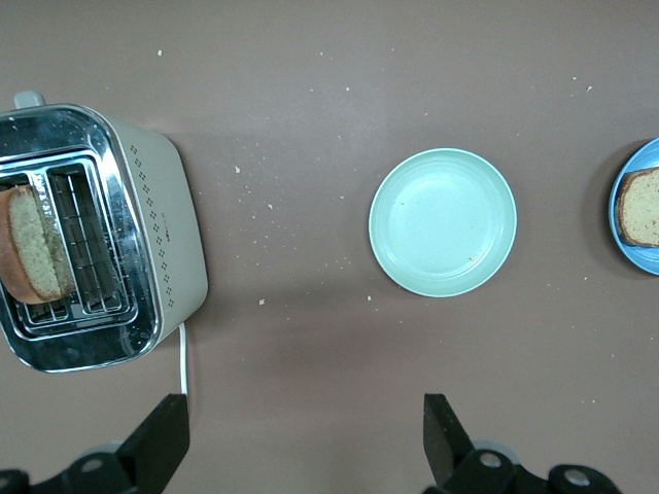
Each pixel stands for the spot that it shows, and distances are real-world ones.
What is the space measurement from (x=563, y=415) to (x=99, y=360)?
631 millimetres

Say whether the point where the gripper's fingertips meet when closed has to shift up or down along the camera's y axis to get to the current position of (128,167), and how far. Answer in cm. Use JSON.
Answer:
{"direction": "up", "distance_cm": 14.1}

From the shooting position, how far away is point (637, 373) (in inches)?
23.25

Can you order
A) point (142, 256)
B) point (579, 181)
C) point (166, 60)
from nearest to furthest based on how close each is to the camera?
point (142, 256) → point (166, 60) → point (579, 181)

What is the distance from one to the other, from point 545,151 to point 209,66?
0.464 meters

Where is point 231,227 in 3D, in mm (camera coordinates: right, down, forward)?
(-140, -32, 548)

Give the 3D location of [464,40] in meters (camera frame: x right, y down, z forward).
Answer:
(0.173, -0.277, 0.520)

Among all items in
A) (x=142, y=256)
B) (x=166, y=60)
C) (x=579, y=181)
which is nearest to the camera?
(x=142, y=256)

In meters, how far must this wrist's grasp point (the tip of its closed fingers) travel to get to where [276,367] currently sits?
0.435

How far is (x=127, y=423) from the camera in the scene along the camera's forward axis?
58.7 cm

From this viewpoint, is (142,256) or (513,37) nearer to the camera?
(142,256)

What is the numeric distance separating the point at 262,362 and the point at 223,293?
11.5 cm

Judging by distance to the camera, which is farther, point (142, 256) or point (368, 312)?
point (368, 312)

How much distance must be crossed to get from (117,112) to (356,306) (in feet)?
1.359

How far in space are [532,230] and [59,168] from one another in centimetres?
56.7

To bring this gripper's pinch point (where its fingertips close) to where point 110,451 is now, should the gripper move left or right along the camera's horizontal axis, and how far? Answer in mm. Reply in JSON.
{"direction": "left", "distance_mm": 52}

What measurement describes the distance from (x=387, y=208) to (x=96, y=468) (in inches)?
18.66

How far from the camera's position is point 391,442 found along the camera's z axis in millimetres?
601

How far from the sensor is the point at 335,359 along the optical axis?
579 millimetres

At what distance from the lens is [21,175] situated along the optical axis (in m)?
0.357

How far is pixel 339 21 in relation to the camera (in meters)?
0.513

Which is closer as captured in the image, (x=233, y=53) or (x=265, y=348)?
(x=233, y=53)

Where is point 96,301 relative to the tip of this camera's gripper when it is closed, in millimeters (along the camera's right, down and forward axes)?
(-224, -13, 227)

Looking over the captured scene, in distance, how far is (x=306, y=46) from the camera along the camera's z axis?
0.517m

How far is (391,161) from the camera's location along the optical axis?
540mm

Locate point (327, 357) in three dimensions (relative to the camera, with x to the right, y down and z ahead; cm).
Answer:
(-0.7, 15.4, 57.9)

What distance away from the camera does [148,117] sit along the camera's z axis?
525 millimetres
